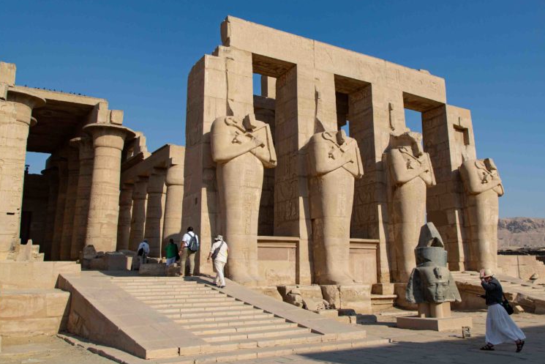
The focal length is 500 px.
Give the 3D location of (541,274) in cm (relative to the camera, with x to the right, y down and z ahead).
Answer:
(1011, 347, 1807)

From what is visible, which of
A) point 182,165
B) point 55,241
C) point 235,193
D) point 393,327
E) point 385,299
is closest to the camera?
point 393,327

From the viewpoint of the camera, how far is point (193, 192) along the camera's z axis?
41.8 feet

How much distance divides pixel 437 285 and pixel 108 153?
47.2ft

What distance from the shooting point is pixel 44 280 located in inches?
401

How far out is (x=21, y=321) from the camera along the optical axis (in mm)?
8680

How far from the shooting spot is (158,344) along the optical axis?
251 inches

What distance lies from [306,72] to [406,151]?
12.5ft

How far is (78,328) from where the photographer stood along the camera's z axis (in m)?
8.52

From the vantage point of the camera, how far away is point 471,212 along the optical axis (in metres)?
16.2

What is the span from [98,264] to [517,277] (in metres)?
14.2

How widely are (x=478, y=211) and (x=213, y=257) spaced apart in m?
9.72

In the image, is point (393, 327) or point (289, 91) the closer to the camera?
point (393, 327)

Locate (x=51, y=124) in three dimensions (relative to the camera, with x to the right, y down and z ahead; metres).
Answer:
(-9.98, -2.60, 23.36)

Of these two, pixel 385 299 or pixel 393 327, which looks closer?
pixel 393 327

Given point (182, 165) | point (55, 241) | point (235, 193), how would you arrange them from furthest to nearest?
point (55, 241)
point (182, 165)
point (235, 193)

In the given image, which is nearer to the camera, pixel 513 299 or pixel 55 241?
pixel 513 299

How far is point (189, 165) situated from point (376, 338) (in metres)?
7.05

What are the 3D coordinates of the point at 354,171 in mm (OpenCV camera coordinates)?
(2262, -305, 13568)

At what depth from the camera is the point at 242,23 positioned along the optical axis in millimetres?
14034

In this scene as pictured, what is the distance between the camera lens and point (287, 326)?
8.16 meters

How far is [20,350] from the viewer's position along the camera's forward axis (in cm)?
746

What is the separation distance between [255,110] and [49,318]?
1041 centimetres
